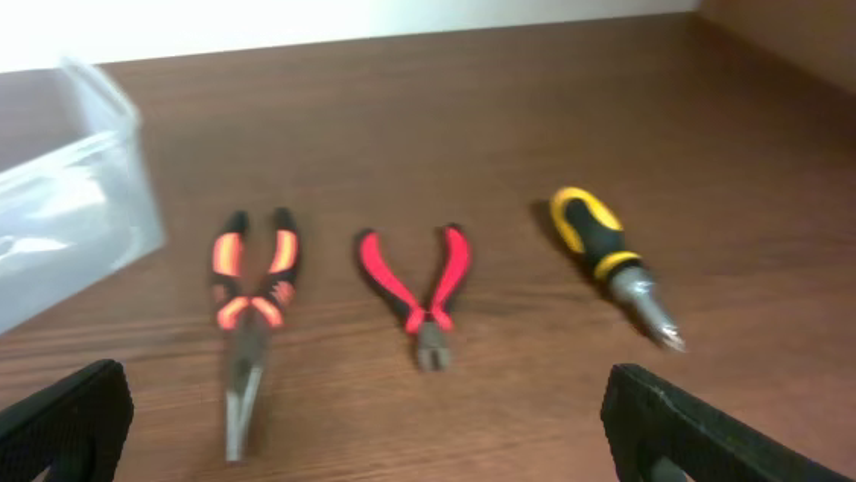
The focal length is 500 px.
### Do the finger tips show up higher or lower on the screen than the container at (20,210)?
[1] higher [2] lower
2

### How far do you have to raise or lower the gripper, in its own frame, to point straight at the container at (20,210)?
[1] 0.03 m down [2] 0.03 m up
1

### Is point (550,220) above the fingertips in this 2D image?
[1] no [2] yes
2

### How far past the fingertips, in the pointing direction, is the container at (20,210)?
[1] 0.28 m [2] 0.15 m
2

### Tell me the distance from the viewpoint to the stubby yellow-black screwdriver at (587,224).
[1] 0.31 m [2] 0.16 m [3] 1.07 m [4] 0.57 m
1

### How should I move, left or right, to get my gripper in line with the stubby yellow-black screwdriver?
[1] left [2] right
2

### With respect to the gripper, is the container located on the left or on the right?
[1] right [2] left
2

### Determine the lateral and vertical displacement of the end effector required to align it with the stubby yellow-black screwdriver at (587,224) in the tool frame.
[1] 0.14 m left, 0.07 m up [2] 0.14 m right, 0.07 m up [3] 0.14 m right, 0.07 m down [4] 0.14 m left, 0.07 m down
3

